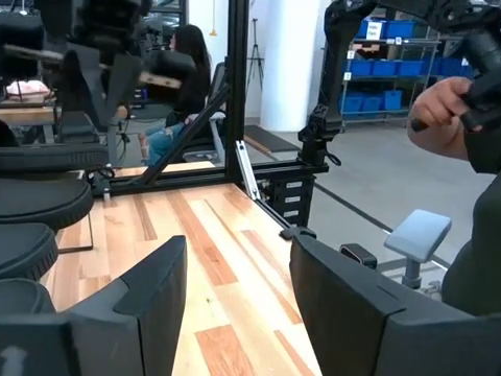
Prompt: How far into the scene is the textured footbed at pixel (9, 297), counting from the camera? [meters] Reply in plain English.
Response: 0.197 m from the camera.

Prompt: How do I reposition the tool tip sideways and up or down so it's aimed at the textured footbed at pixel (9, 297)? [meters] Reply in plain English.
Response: It needs 0.128 m to the left and 0.070 m down.

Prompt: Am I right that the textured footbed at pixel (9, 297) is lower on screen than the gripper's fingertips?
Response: Yes.

